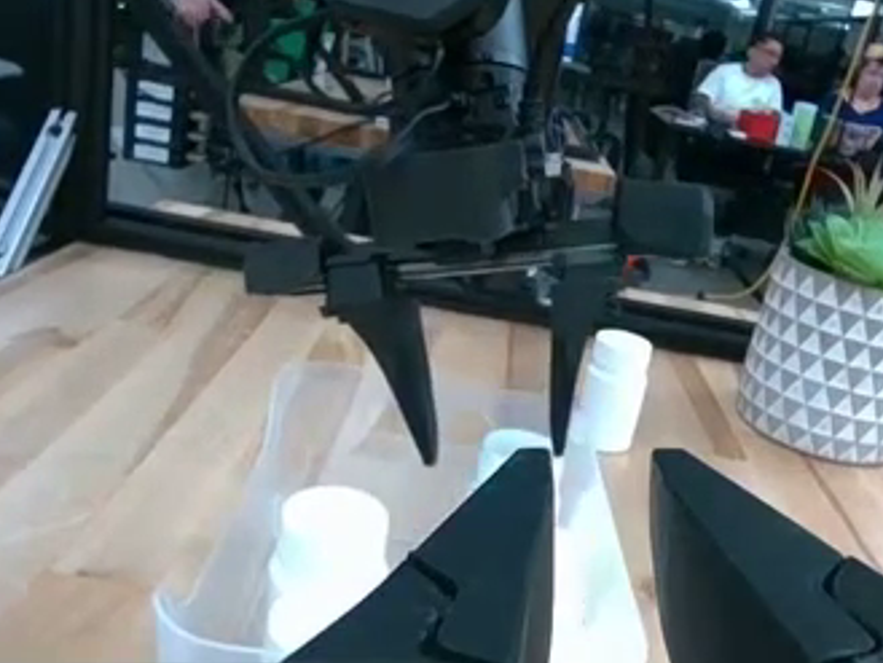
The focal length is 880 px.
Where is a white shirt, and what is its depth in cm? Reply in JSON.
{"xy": [736, 92], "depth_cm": 348.2}
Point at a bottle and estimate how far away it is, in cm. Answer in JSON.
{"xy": [331, 543], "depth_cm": 24.0}
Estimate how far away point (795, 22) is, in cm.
378.5
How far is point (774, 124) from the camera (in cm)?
349.7
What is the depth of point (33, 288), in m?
0.627
